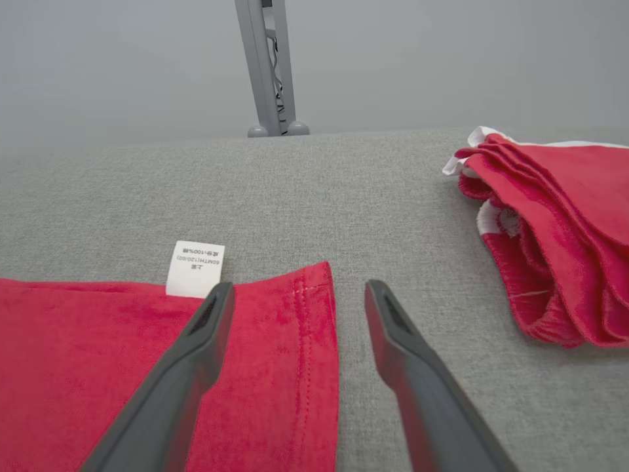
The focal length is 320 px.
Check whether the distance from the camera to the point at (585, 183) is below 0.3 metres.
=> yes
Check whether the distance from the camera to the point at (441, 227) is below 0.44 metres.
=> yes
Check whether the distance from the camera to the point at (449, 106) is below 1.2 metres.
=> yes
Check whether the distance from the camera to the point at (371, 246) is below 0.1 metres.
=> no
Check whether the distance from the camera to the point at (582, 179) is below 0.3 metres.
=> yes
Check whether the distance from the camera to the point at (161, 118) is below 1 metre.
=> yes
